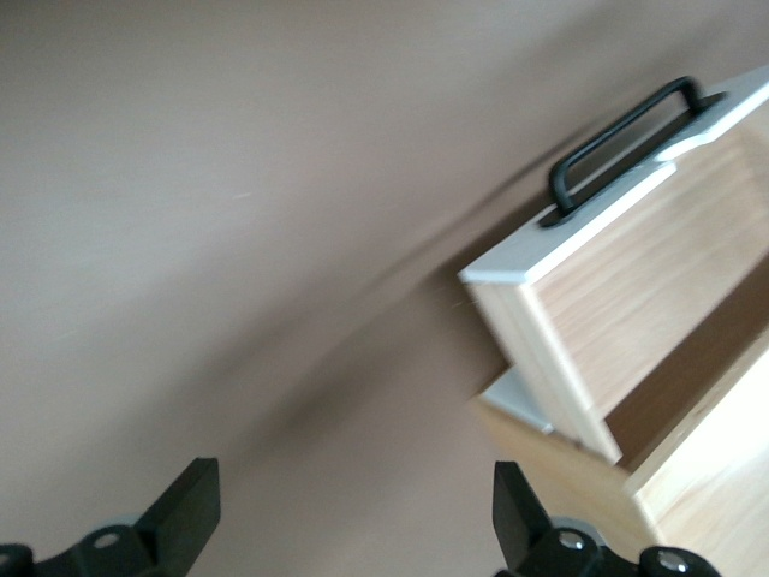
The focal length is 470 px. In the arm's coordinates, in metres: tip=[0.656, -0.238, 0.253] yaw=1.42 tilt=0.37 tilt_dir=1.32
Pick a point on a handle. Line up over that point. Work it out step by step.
Handle: at (685, 84)
Going straight down, the gripper lands at: (268, 334)
Offset right in the picture ≈ 0.362 m
Offset up in the picture ≈ 0.211 m
Picture right, in the arm's axes = (cos(yaw), sin(yaw)) = (cos(1.42), sin(1.42)) = (0.150, 0.989)
Picture up, in the arm's axes = (-sin(yaw), cos(yaw)) = (-0.989, 0.150)
Move = offset right · picture right + offset up · picture up = 0.362 · (0.150, 0.989) + 0.211 · (-0.989, 0.150) = (-0.154, 0.390) m
Goal = tip + move = (0.656, -0.238) + (-0.154, 0.390) = (0.502, 0.152) m
Length of the move = √((-0.154)² + 0.390²) = 0.419 m
Lined up to begin with (within 0.02 m)? 0.419 ≥ 0.02, so no
